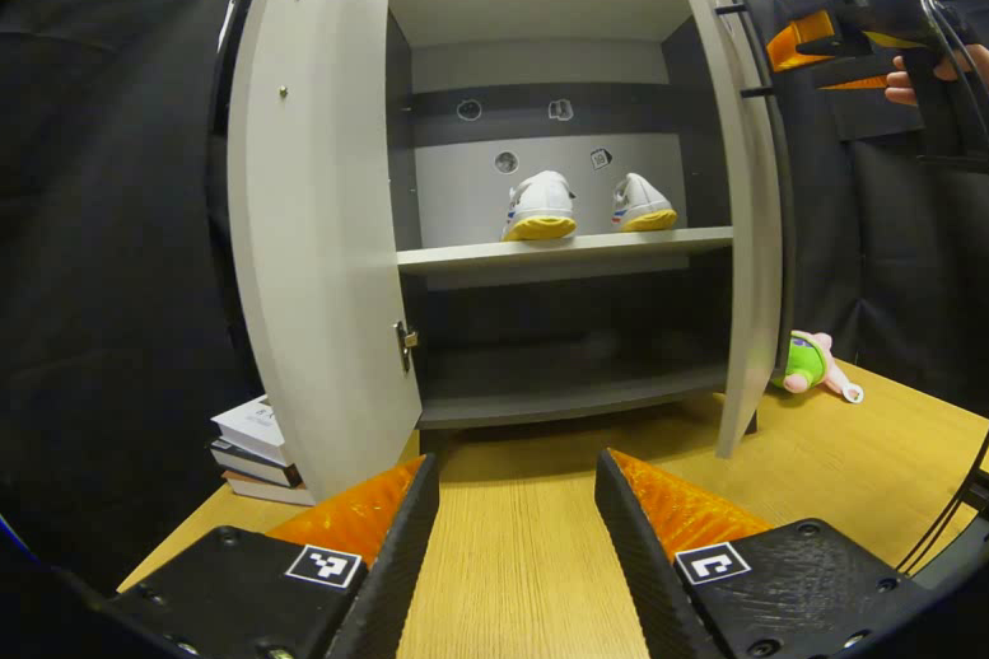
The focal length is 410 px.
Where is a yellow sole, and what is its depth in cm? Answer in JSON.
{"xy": [537, 228], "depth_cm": 40.6}
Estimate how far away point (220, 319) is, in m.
0.750
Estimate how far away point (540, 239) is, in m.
0.423
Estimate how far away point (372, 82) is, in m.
0.370
